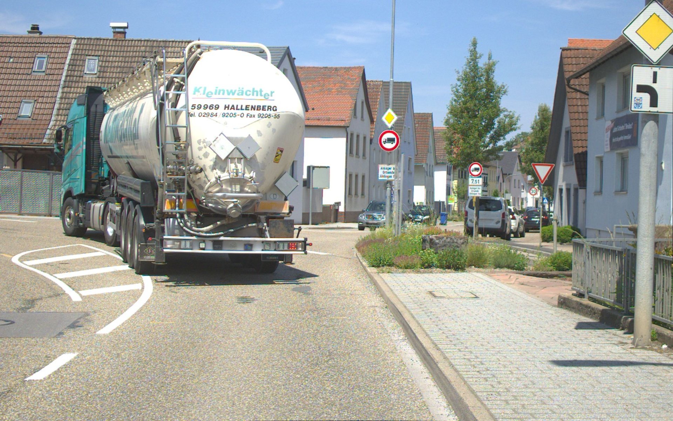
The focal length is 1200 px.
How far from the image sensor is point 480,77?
50983 millimetres

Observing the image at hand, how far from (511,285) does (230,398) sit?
10.1 meters

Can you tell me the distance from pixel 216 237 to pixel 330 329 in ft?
17.9

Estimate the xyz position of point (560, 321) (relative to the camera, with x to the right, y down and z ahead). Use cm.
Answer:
(248, 126, 1314)

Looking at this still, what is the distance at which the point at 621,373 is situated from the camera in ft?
30.6

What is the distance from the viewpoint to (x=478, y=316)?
535 inches

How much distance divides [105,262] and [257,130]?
21.0 ft

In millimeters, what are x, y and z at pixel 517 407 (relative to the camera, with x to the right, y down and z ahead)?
(1209, 1314, 7907)

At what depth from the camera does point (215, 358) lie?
11.1m

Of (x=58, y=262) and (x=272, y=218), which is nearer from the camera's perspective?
(x=272, y=218)

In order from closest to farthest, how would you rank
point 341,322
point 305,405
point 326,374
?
point 305,405, point 326,374, point 341,322

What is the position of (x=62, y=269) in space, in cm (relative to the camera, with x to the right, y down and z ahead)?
(-499, 116, 2203)

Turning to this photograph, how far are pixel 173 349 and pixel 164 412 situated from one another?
3.26m

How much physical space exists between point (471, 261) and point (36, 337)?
1000 cm

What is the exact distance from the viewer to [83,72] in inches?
2215

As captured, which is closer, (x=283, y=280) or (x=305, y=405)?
(x=305, y=405)

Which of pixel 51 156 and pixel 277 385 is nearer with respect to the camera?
pixel 277 385

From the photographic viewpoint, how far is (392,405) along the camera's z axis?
867 centimetres

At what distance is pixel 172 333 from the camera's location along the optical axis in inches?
507

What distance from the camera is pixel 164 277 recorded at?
2046 centimetres

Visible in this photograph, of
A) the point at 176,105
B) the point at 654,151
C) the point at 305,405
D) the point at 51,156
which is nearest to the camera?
the point at 305,405

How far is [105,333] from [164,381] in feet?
10.8

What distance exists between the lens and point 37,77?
5597cm
